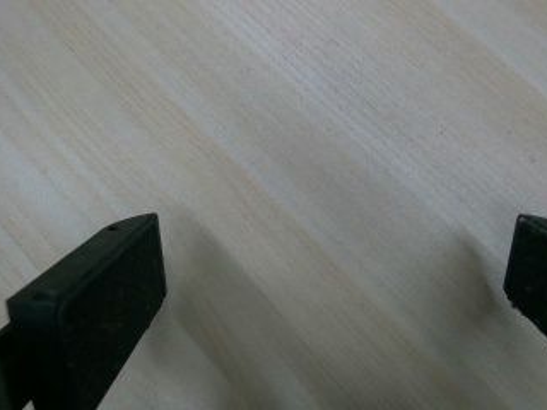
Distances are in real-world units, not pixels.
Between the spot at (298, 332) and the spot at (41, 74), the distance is 0.113 metres.
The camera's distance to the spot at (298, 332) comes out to 0.104 metres.
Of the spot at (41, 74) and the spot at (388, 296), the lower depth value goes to the spot at (388, 296).
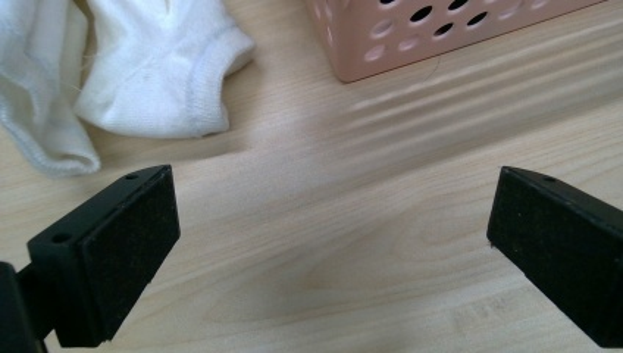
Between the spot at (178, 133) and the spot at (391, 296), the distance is 0.113 metres.
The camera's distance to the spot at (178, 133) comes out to 0.137 metres.
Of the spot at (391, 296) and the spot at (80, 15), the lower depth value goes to the spot at (391, 296).
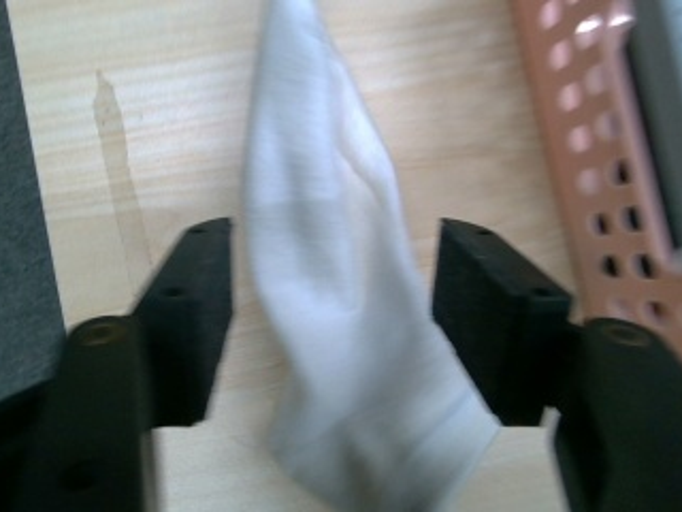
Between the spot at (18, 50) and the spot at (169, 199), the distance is 0.084 metres.
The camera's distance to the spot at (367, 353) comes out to 0.179 metres.
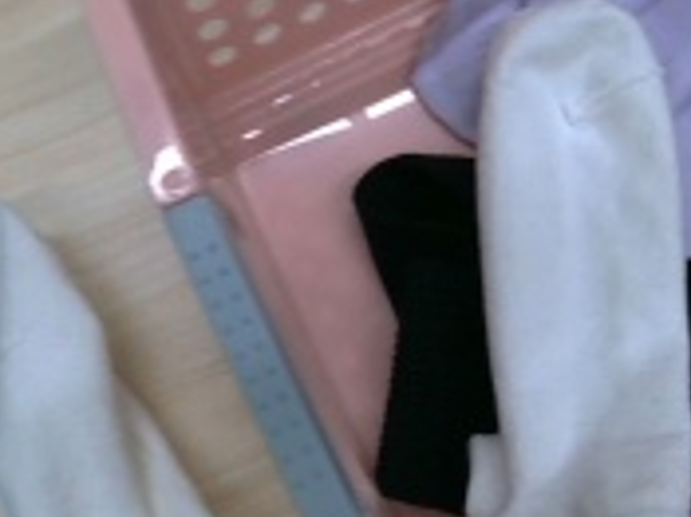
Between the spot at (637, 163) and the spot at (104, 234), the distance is 0.162 metres.
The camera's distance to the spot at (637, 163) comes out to 0.234 metres.
